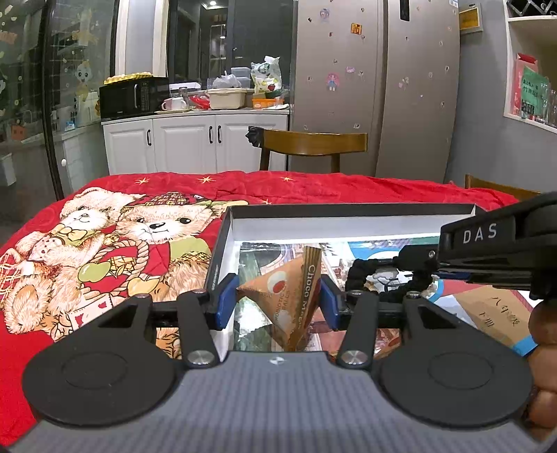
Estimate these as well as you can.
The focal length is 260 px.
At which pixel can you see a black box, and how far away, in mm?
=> (x=348, y=210), 269 mm
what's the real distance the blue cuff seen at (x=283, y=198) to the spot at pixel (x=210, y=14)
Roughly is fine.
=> I'd need a view that shows the blue cuff, and this one doesn't.
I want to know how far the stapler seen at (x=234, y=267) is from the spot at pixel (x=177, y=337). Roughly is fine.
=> No stapler in view, so I can't say.
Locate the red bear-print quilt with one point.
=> (x=104, y=251)
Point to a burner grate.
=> This image doesn't seem to have a burner grate in it.
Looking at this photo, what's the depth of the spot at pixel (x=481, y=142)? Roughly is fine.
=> The spot at pixel (x=481, y=142) sits about 1016 mm away.
